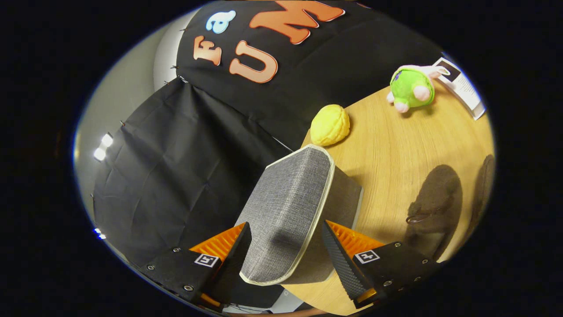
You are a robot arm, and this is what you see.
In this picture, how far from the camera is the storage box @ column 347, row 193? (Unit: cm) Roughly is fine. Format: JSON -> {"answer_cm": 23}
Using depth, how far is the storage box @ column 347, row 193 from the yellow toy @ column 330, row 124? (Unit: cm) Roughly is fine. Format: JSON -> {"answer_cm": 28}
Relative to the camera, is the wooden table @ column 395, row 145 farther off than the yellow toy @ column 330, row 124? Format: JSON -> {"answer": false}
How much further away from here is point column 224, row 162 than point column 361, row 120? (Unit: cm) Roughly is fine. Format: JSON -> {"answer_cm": 43}
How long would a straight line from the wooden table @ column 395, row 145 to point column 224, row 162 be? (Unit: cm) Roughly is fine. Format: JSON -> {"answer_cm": 88}
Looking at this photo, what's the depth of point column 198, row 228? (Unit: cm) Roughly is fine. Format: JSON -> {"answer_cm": 68}
